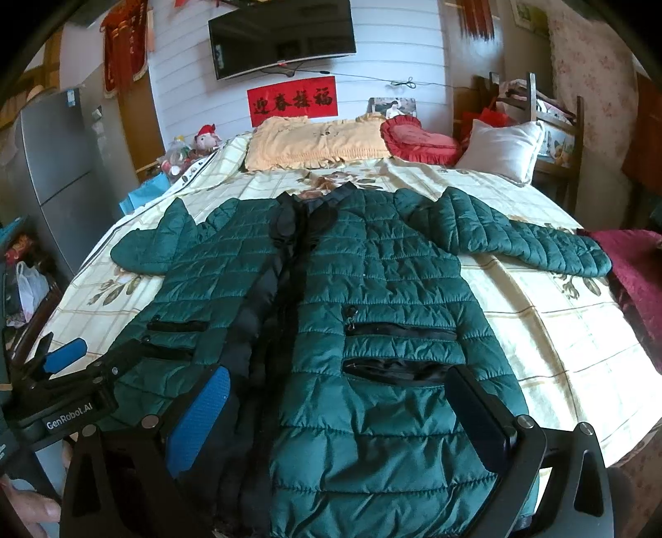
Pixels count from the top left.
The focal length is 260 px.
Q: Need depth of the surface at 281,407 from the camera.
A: Approximately 18.2 cm
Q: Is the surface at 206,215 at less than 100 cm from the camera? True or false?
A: True
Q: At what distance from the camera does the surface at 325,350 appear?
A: Approximately 22.2 cm
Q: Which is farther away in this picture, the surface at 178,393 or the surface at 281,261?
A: The surface at 281,261
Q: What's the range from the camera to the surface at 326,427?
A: Approximately 16.8 cm
